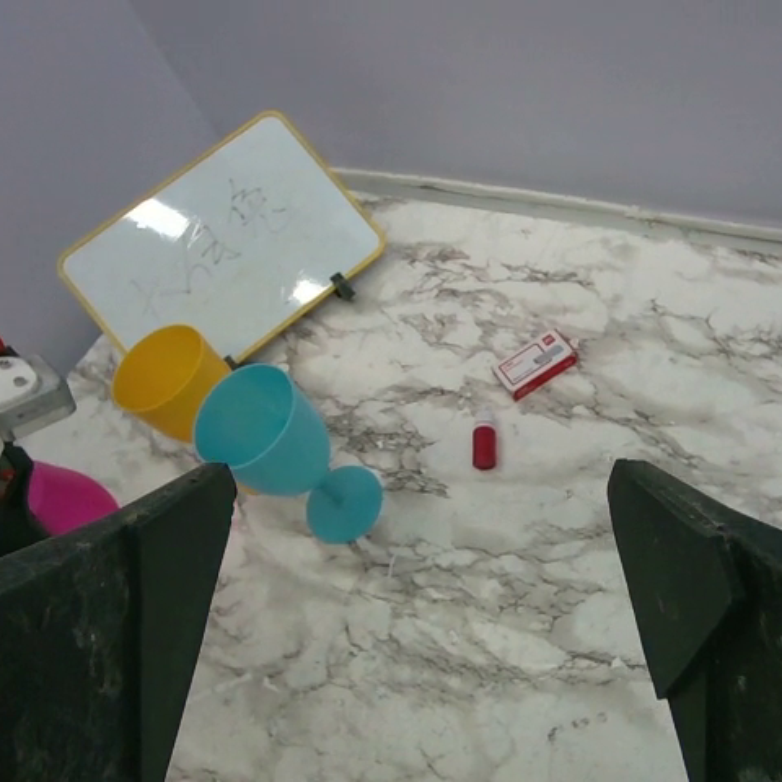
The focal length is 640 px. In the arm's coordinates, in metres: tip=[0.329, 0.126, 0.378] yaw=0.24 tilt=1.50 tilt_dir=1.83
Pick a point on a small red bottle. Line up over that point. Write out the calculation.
Small red bottle: pixel (484, 435)
Spot straight below the gripper: (586, 712)
Gap right in the picture ≈ -0.055 m
Gap up in the picture ≈ 0.218 m
Picture right, in the arm's axes = (cos(yaw), sin(yaw)) = (cos(0.24), sin(0.24)) = (0.971, 0.238)
Picture up, in the arm's axes = (-sin(yaw), cos(yaw)) = (-0.238, 0.971)
Move = gap right * picture right + gap up * picture up = -0.055 * (0.971, 0.238) + 0.218 * (-0.238, 0.971) = (-0.105, 0.199) m
Goal = tip + move = (0.329, 0.126) + (-0.105, 0.199) = (0.224, 0.325) m
Distance to move = sqrt((-0.105)^2 + 0.199^2) = 0.225 m
Already lined up (within 0.02 m)? 0.225 >= 0.02, so no
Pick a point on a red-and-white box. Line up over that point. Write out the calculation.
Red-and-white box: pixel (549, 354)
Spot straight below the gripper: (586, 712)
Gap right in the picture ≈ 0.009 m (measured in the arm's xy plane; from this camera angle, the point appears left of the landing spot)
Gap up in the picture ≈ 0.291 m
Picture right, in the arm's axes = (cos(yaw), sin(yaw)) = (cos(0.24), sin(0.24)) = (0.971, 0.238)
Picture up, in the arm's axes = (-sin(yaw), cos(yaw)) = (-0.238, 0.971)
Move = gap right * picture right + gap up * picture up = 0.009 * (0.971, 0.238) + 0.291 * (-0.238, 0.971) = (-0.061, 0.285) m
Goal = tip + move = (0.329, 0.126) + (-0.061, 0.285) = (0.268, 0.411) m
Distance to move = sqrt((-0.061)^2 + 0.285^2) = 0.291 m
Already lined up (within 0.02 m)? 0.291 >= 0.02, so no
